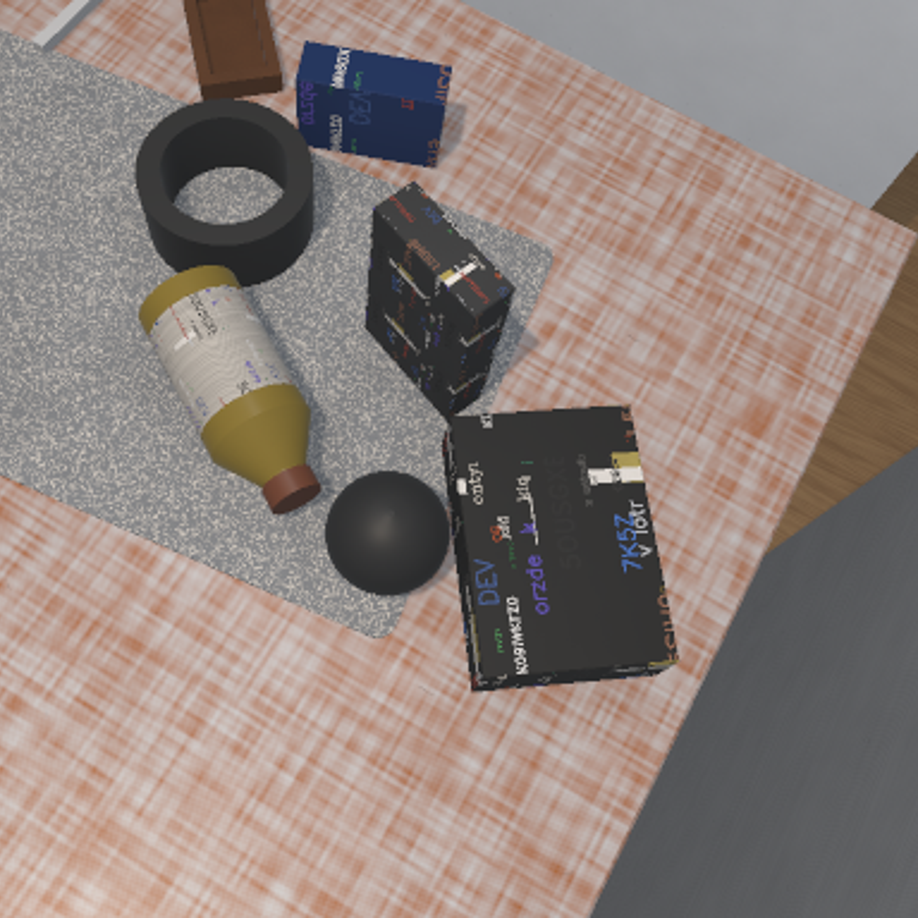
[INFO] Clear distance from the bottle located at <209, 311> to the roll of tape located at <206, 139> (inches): 0.5
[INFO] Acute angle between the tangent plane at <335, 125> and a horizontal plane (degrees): 90
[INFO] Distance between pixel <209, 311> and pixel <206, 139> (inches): 5.6
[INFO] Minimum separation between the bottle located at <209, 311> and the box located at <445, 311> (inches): 2.4
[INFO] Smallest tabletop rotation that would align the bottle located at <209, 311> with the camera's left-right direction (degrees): 60
